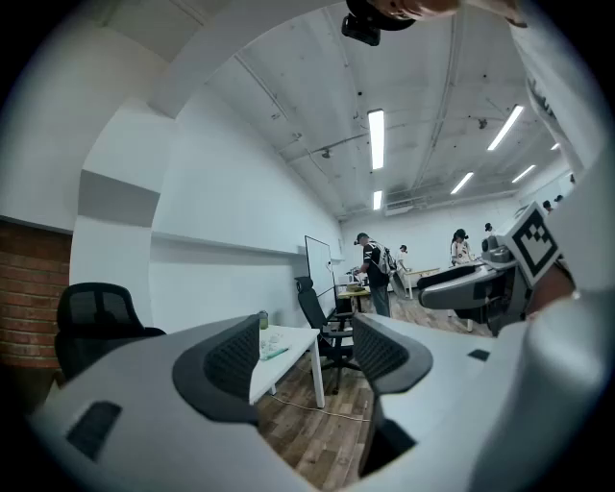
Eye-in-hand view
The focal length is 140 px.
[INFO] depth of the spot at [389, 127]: 1.6 m
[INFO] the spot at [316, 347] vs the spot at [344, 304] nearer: the spot at [316, 347]
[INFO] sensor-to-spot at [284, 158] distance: 2.1 m
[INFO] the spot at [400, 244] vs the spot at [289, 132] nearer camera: the spot at [289, 132]
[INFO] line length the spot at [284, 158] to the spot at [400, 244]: 4.3 m
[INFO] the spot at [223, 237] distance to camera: 1.0 m
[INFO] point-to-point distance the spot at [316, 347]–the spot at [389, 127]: 2.8 m
